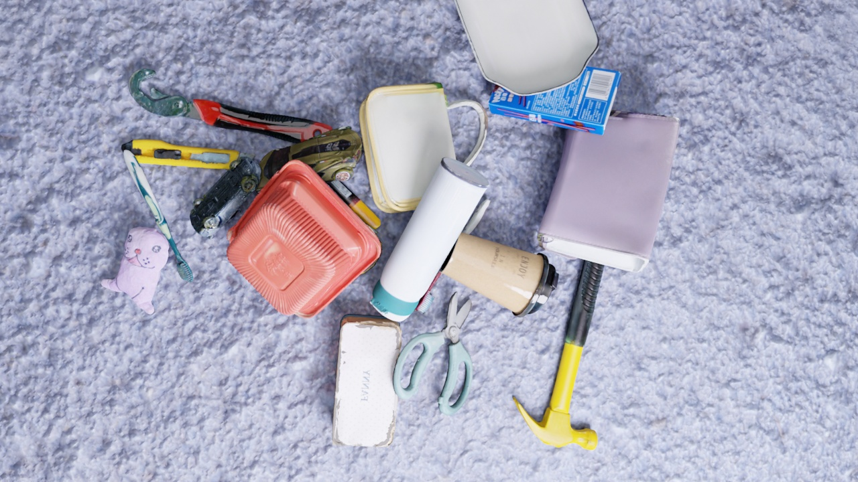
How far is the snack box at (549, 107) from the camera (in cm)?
82.2
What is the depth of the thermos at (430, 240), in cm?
79.5
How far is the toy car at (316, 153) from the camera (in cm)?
80.3
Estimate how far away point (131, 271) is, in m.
0.78
